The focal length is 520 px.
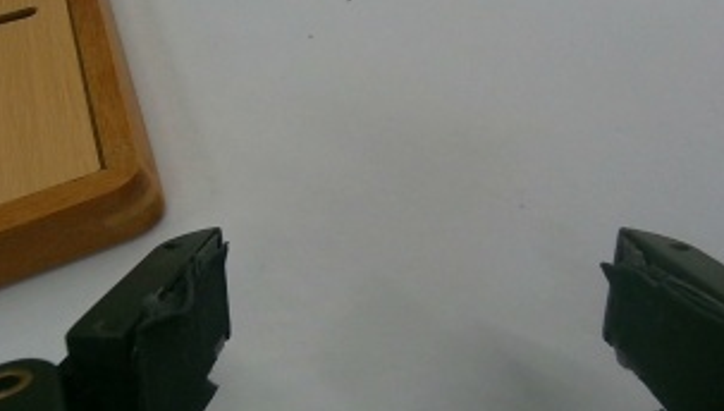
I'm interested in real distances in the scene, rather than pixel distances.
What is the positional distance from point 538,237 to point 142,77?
0.143 metres

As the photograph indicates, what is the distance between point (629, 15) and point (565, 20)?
2.5cm

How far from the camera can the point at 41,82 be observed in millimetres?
177

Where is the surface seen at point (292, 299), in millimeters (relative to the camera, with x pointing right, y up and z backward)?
(-18, -25, -136)

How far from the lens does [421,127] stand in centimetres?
16.7

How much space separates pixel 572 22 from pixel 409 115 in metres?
0.076

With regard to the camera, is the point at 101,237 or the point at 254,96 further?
the point at 254,96

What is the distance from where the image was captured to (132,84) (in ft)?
0.589

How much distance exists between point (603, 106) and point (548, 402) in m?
0.100

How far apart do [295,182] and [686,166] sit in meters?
0.119

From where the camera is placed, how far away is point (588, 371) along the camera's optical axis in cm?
12.3

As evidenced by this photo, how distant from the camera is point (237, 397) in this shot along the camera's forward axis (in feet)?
0.401

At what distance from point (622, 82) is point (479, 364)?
0.112 metres

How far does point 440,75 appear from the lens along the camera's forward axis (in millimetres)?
179

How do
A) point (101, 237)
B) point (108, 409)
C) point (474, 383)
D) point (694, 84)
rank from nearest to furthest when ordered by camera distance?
point (108, 409), point (474, 383), point (101, 237), point (694, 84)

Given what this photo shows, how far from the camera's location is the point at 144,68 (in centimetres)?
18.7

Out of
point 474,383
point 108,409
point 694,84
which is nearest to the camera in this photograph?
point 108,409

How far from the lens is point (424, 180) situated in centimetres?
15.5

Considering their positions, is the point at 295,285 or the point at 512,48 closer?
the point at 295,285

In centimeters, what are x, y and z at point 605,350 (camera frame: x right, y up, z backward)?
(6.1, -3.6, -12.6)

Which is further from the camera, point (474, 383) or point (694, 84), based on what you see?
point (694, 84)

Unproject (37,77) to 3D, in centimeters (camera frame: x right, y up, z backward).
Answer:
(-10.9, 4.3, -17.8)

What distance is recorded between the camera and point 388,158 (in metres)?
0.160
